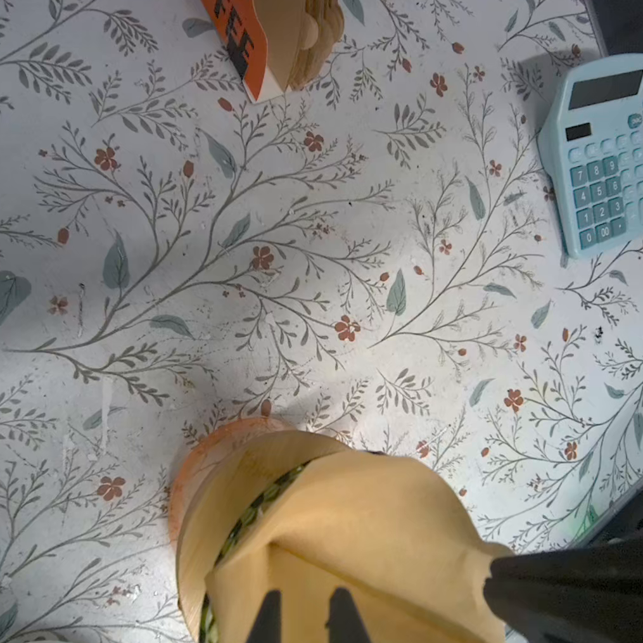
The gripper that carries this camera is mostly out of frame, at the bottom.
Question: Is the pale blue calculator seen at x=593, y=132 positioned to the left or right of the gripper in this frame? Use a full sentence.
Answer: In the photo, the pale blue calculator seen at x=593, y=132 is found to the right of the gripper.

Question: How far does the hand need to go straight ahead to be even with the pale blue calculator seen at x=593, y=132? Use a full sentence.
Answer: In the gripper's forward direction, the gap from the tips to the pale blue calculator seen at x=593, y=132 measures 14.0 inches.

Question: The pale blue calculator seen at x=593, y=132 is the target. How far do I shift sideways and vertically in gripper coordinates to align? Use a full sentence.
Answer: To line the gripper up with the pale blue calculator seen at x=593, y=132 in its own frame, it should move 10.1 inches to the right and 3.8 inches up.

